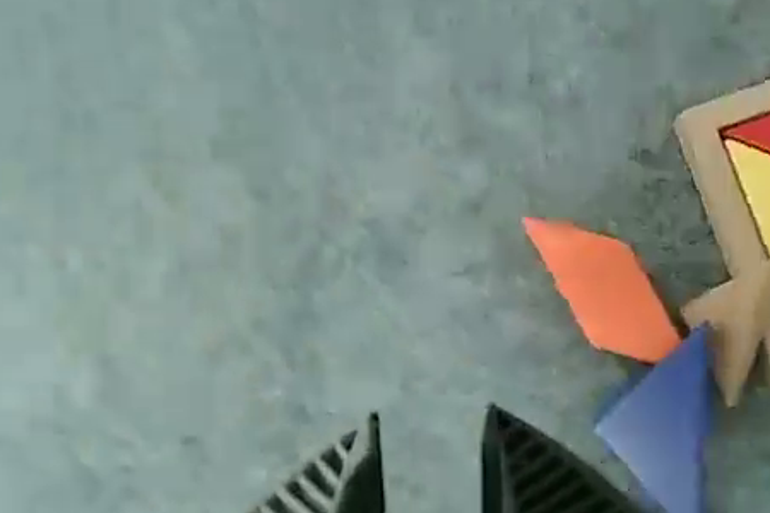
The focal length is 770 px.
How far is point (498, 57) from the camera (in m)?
0.275
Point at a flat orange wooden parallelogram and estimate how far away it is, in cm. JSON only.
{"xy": [603, 286], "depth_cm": 24.3}
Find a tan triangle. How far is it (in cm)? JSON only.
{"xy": [745, 317], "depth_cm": 22.8}
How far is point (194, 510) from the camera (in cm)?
26.2
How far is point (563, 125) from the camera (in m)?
0.266
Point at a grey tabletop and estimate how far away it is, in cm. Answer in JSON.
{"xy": [171, 139], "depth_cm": 28.9}
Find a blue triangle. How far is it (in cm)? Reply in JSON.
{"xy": [664, 421], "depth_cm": 23.1}
